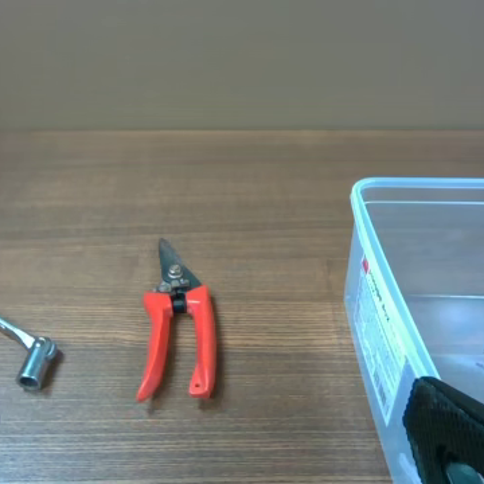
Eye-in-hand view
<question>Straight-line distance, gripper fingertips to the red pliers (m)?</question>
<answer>0.245</answer>
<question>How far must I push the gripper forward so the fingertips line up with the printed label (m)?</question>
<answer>0.096</answer>
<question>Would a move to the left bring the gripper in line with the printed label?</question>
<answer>no</answer>
